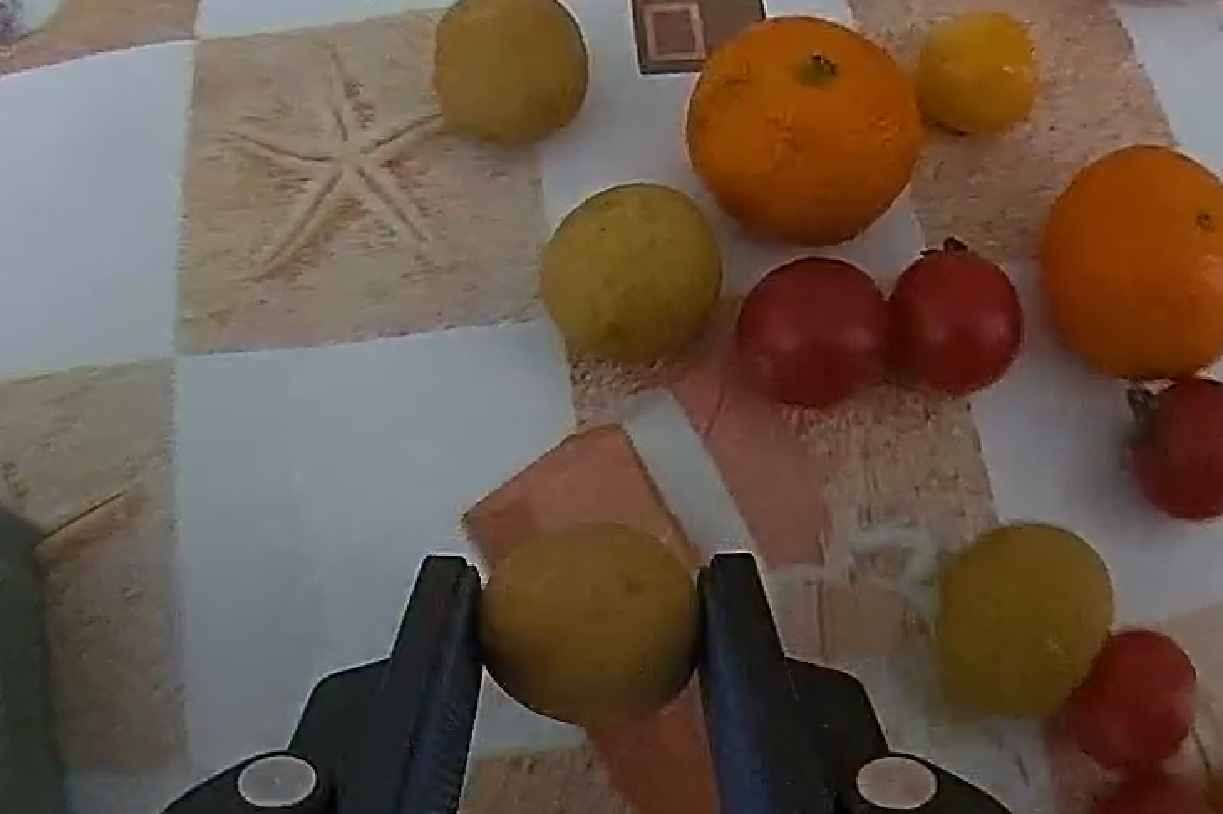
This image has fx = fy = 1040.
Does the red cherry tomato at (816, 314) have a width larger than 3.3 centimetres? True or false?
false

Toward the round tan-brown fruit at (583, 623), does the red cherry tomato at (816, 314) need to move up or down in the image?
down

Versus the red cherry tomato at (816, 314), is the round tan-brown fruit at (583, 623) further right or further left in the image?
left

